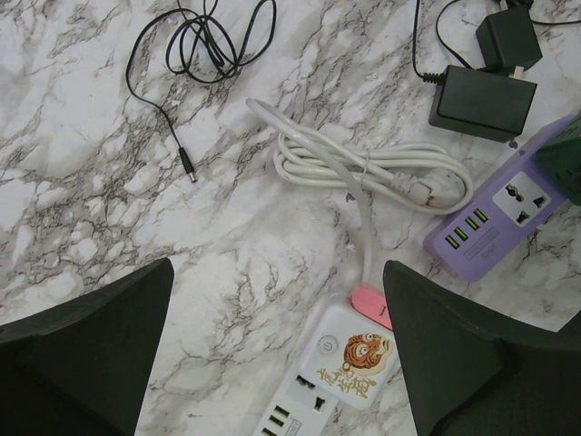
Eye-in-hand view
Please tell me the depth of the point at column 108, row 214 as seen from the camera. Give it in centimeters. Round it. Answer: Around 36 centimeters.
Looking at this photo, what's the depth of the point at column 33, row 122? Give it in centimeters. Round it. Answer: 37 centimeters, roughly.
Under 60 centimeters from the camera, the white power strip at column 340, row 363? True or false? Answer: true
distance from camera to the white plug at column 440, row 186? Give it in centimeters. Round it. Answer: The white plug at column 440, row 186 sits about 29 centimeters away.
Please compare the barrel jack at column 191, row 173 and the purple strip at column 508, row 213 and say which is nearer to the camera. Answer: the purple strip
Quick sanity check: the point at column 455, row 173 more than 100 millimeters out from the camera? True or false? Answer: true
